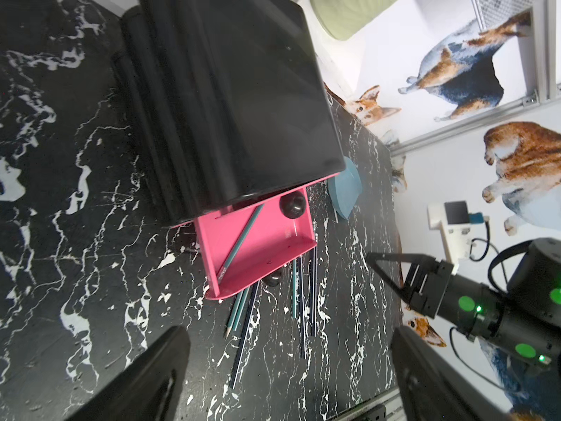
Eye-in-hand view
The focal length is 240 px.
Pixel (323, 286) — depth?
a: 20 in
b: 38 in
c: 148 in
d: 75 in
a
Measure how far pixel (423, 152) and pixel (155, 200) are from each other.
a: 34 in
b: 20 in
a
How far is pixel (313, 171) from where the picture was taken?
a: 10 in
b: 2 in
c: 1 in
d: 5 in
a
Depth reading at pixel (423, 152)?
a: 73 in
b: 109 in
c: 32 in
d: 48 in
c
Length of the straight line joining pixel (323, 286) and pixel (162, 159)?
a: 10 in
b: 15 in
b
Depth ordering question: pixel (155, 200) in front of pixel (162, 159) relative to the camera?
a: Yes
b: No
b
